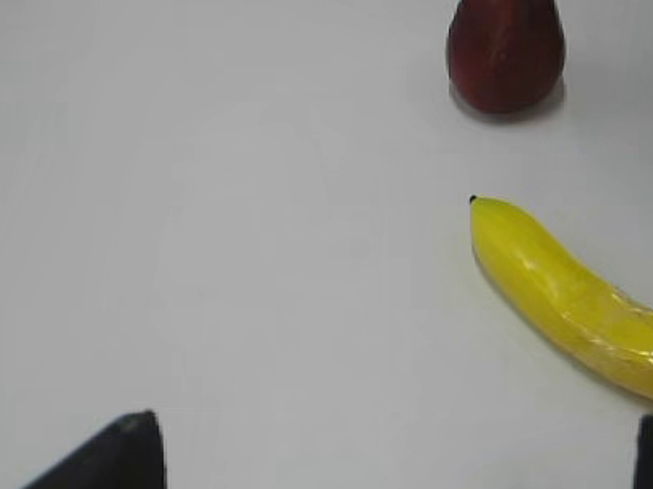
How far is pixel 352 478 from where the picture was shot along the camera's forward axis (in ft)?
1.15

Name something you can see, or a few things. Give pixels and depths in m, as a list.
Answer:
- banana [623, 324]: 0.353 m

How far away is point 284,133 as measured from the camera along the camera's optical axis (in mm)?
499

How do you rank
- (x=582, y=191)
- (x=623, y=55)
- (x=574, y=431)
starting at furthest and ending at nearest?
(x=623, y=55)
(x=582, y=191)
(x=574, y=431)

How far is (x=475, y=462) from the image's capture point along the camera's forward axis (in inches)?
13.86

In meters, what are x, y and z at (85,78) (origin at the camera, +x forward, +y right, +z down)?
(0.541, -0.158, -0.109)

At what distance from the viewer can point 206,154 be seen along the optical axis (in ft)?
1.60

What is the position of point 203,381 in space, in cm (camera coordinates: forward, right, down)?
(38.7, -5.9, 6.6)

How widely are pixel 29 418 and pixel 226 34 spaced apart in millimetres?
302

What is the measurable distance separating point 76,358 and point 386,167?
0.663 feet

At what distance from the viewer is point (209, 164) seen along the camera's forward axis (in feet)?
1.59

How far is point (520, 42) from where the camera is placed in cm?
46.0

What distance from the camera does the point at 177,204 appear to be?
0.46 m

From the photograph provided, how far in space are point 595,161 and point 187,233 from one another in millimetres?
243

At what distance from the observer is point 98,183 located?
0.48 metres

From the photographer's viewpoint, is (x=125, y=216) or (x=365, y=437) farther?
(x=125, y=216)

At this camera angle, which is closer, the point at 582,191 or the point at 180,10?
the point at 582,191

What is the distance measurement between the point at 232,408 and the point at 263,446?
25mm
